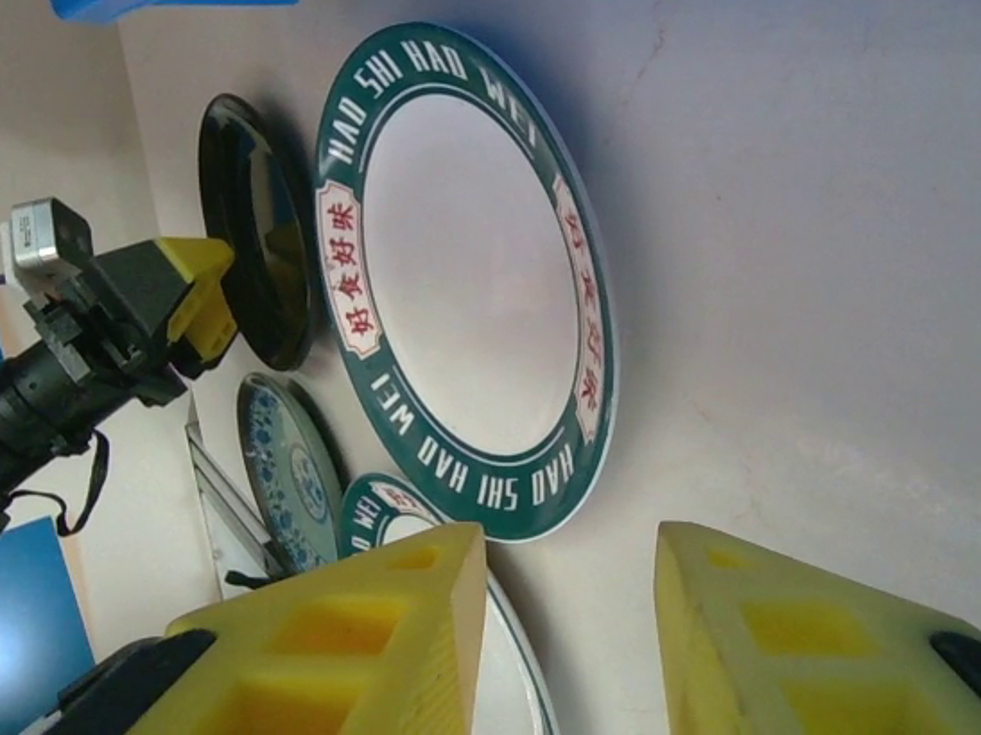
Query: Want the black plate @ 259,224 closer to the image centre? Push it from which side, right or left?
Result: left
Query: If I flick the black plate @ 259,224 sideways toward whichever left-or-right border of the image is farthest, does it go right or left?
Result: right
